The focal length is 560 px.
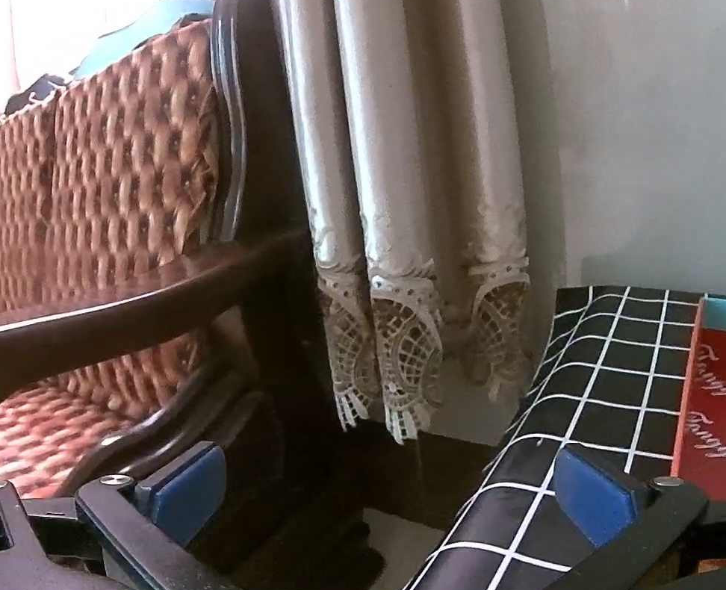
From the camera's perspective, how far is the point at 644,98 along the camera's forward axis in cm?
46.2

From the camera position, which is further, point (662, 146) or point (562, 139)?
point (562, 139)

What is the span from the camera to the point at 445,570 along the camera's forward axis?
21.6 centimetres

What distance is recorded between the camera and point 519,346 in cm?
54.7

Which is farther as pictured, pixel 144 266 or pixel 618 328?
pixel 144 266

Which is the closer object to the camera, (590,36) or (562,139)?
(590,36)

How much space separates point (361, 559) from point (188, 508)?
675mm

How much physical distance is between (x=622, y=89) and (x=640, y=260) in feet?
0.560

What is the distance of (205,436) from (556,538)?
0.429 m

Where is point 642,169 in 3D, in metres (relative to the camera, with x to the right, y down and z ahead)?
(0.269, -0.124, 0.484)

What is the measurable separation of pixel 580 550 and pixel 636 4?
48.0 cm

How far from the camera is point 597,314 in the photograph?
1.443 ft

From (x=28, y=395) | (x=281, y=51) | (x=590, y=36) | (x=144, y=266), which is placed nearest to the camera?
(x=590, y=36)

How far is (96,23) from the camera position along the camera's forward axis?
1.042m

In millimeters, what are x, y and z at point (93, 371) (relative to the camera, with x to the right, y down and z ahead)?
(-402, 110, 760)

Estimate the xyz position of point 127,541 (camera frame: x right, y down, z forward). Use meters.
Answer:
(-0.037, 0.037, 0.075)

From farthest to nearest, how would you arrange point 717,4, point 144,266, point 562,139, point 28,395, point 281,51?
point 28,395
point 144,266
point 281,51
point 562,139
point 717,4

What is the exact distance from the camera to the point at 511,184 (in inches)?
20.19

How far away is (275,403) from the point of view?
0.607 metres

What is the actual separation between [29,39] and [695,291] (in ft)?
5.310

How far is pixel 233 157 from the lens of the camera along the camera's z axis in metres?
0.589

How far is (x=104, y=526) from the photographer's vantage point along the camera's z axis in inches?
3.09

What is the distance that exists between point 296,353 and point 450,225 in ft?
0.698
